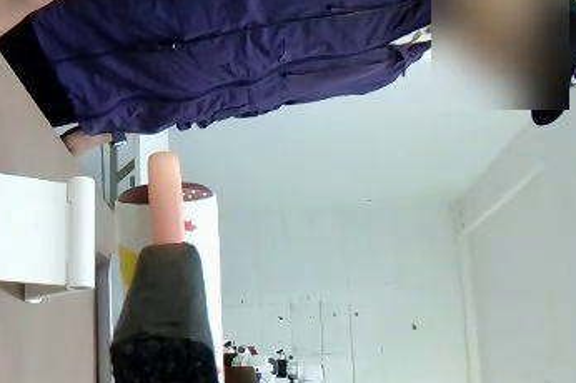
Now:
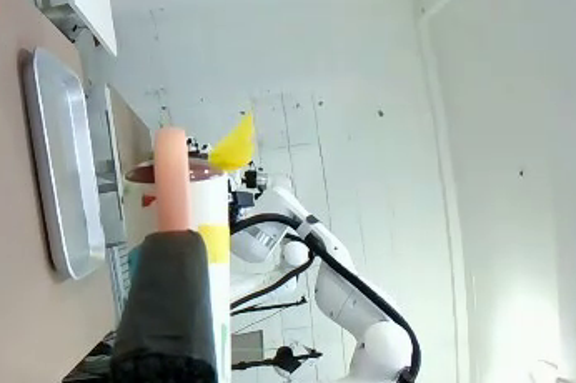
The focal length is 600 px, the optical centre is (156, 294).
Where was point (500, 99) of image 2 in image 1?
[530, 314]
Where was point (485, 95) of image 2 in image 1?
[515, 310]
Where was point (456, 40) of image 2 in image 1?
[491, 256]
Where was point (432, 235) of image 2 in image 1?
out of view
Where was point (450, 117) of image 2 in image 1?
[480, 331]
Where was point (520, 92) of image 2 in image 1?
[549, 307]
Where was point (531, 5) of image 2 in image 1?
[564, 221]
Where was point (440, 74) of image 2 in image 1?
[473, 288]
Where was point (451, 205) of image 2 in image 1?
out of view
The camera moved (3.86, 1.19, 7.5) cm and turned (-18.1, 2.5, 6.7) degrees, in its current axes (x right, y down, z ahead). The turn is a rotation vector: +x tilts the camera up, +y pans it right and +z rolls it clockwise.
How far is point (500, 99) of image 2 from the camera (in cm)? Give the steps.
In image 1: (530, 314)
Lens distortion: too large to triangulate
Depth: about 282.7 cm
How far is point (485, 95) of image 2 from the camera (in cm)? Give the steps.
In image 1: (515, 310)
Lens distortion: too large to triangulate
Depth: about 299.4 cm
